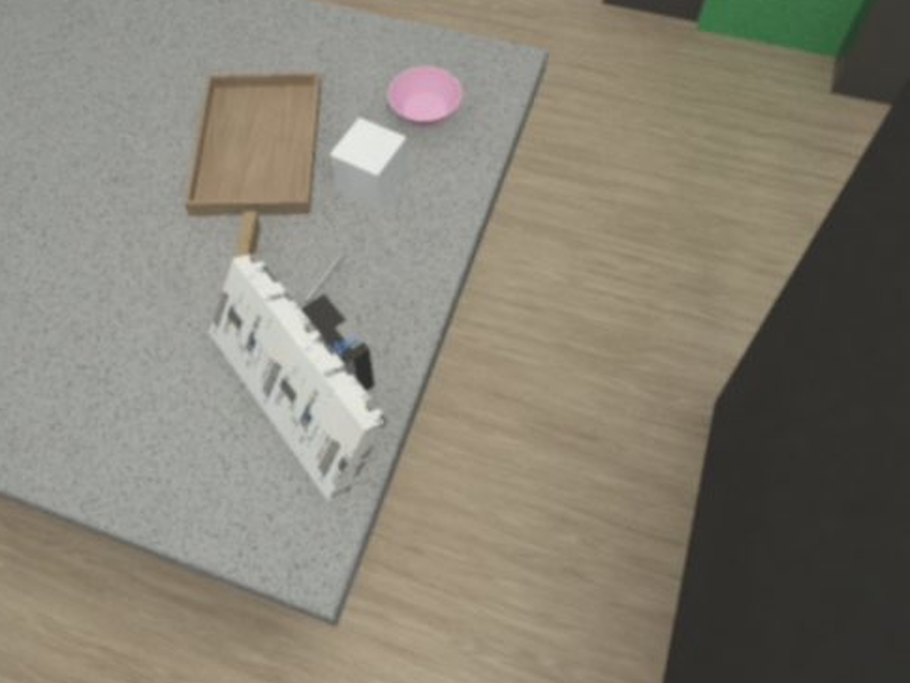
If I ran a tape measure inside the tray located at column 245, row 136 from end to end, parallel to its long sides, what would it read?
roughly 156 millimetres
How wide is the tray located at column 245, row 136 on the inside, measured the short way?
roughly 106 millimetres
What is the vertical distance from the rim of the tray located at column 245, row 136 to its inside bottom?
roughly 15 millimetres
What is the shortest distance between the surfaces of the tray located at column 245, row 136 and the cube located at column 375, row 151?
roughly 22 millimetres
